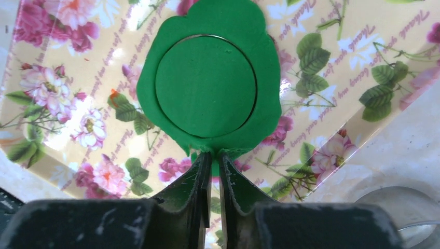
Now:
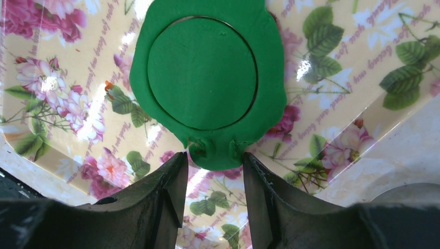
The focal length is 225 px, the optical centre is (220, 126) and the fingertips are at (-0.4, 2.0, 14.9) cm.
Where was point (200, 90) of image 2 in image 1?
[204, 100]
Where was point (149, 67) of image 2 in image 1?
[157, 78]
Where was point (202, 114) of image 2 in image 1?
[204, 123]
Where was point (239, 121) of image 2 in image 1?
[238, 130]
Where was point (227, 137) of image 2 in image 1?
[225, 145]
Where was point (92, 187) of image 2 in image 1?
[86, 194]
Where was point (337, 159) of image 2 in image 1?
[324, 165]
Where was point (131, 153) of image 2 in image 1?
[130, 160]
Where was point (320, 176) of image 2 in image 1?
[310, 180]
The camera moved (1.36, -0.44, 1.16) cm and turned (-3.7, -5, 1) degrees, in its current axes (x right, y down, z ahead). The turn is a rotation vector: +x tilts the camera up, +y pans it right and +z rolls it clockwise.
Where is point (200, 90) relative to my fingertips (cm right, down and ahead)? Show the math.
In image 1: (204, 100)
Lens distortion: small
Without the rotation = (204, 100) rotated by (3.7, 5, -1) degrees = (223, 85)
Parallax in x = 223 − 200 = 23 px
Pixels from centre = 223 − 220 = 3 px
Depth = (focal length × move right − pixels from centre × move ahead) / parallax = (225 × 1.36 − 3 × 1.16) / 23 = (306 − 3.48) / 23 = 302.52 / 23 = 13.2 cm
Right of the camera = (x − centre x) × depth / focal length = (200 − 220) × 13.2 / 225 = -1.2 cm
Down from the camera = (y − centre y) × depth / focal length = (90 − 126) × 13.2 / 225 = -2.1 cm
From the fingertips = (right, down, depth) − fingertips = (-1.2, -2.1, 13.2) − (-0.4, 2.0, 14.9) = (-0.8, -4.1, -1.7) cm
Between the fingers? no
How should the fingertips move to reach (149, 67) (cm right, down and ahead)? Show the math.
In image 1: (157, 78)
Lens distortion: small
Without the rotation = (157, 78) rotated by (3.7, 5, -1) degrees = (176, 65)
Parallax in x = 176 − 149 = 27 px
Pixels from centre = 176 − 220 = -44 px
Depth = (focal length × move right − pixels from centre × move ahead) / parallax = (225 × 1.36 − (-44) × 1.16) / 27 = (306 − (-51.04)) / 27 = 357.04 / 27 = 13.2 cm
Right of the camera = (x − centre x) × depth / focal length = (149 − 220) × 13.2 / 225 = -4.2 cm
Down from the camera = (y − centre y) × depth / focal length = (67 − 126) × 13.2 / 225 = -3.5 cm
From the fingertips = (right, down, depth) − fingertips = (-4.2, -3.5, 13.2) − (-0.4, 2.0, 14.9) = (-3.8, -5.5, -1.7) cm
Between the fingers? no
